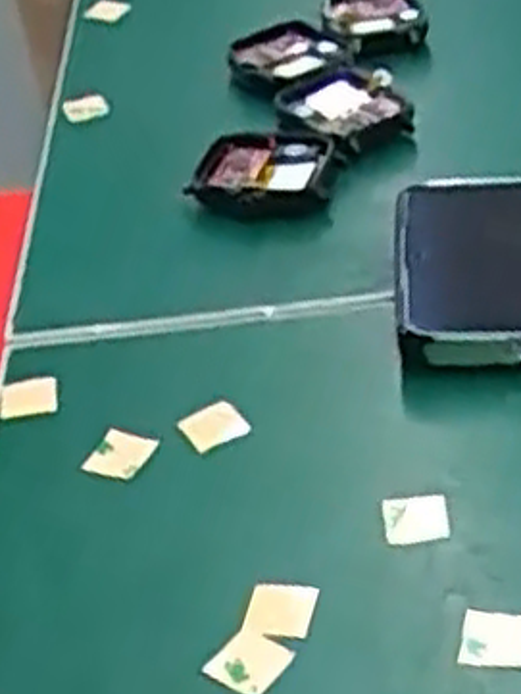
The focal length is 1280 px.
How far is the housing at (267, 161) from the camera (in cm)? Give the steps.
Opposite edges: (196, 165), (330, 162)
Real size ≈ 4.5 cm
Size in pixels = sqrt((330 - 196)^2 + (165 - 162)^2) = 134 px
Distance from the camera = focal length * real size / size in pixels = 1280 * 4.5 / 134 = 43.0 cm
